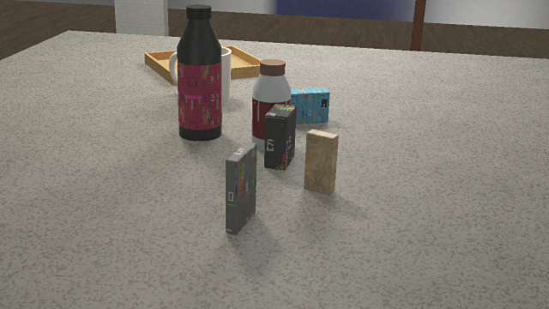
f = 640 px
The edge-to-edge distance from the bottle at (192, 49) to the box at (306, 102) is 3.5 in.
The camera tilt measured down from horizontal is 22 deg.
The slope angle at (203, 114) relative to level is 90 deg.
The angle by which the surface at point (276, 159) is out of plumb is 0 deg.
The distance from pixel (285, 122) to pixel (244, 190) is 5.5 in.
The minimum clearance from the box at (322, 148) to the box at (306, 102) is 7.5 in.
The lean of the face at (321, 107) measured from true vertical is 0 deg.
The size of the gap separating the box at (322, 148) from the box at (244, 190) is 3.0 in.
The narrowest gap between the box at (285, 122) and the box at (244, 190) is 4.2 in.
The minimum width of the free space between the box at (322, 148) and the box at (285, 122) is 1.7 in.
